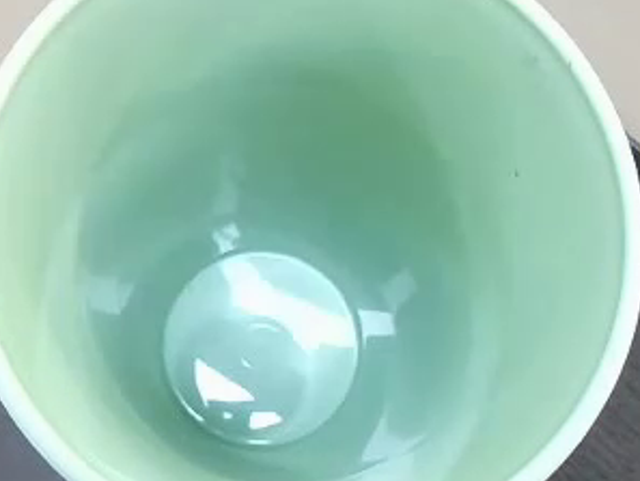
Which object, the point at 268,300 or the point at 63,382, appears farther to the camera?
the point at 268,300

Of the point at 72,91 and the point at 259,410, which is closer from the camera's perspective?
the point at 72,91

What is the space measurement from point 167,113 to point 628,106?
0.215 meters

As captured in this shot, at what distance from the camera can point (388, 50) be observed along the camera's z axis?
12.7 centimetres

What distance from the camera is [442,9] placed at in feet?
0.371

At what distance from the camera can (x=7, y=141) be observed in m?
0.098

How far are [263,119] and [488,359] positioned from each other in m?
0.062

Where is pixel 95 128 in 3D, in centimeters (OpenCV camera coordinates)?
(-3.6, -1.8, 12.3)

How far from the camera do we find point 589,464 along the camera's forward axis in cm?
25.1

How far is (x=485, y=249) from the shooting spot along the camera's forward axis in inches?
5.51

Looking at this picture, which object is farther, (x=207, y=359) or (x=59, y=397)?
(x=207, y=359)

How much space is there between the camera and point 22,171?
0.104 meters

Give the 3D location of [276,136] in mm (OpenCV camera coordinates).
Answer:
(-9, -21, 157)

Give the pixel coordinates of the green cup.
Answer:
(296, 234)

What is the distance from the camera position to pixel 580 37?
295 mm

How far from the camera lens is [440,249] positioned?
0.510 feet

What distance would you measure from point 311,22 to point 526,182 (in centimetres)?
4.3
